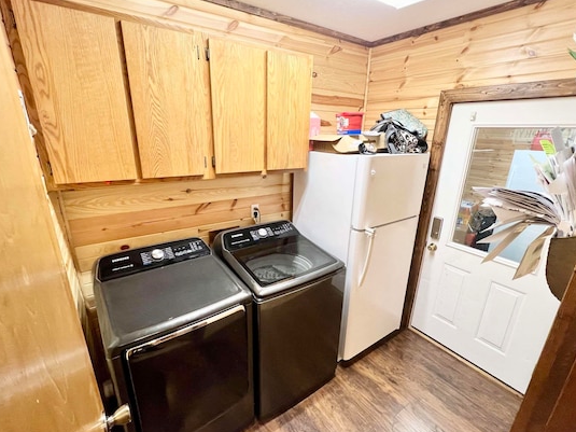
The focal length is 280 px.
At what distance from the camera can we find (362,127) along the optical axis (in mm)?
2411

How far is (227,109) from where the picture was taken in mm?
1433

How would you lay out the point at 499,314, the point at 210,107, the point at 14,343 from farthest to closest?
the point at 499,314
the point at 210,107
the point at 14,343

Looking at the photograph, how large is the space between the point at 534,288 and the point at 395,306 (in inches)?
34.0

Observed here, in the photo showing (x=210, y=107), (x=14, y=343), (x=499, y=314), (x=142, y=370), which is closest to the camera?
(x=14, y=343)

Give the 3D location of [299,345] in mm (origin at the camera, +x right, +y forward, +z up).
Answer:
(70, 1574, -750)

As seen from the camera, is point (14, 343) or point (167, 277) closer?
point (14, 343)

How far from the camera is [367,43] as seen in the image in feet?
7.38

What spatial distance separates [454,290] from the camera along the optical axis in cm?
204

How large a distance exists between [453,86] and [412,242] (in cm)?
111

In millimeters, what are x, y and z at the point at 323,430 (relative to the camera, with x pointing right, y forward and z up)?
(210, 1581, -1256)

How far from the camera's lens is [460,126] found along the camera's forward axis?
6.17 ft

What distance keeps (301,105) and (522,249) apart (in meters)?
1.66

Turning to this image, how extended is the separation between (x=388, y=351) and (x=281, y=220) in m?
1.35

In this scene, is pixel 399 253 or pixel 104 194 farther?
pixel 399 253

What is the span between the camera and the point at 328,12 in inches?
68.8

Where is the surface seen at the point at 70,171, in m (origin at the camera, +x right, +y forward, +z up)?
(-0.88, 1.12, 0.18)

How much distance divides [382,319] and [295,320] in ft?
3.05

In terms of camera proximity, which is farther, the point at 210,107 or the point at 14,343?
the point at 210,107

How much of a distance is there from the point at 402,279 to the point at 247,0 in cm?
213

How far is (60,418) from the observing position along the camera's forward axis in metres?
0.44

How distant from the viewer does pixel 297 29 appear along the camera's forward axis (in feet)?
6.28

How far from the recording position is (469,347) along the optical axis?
201 cm
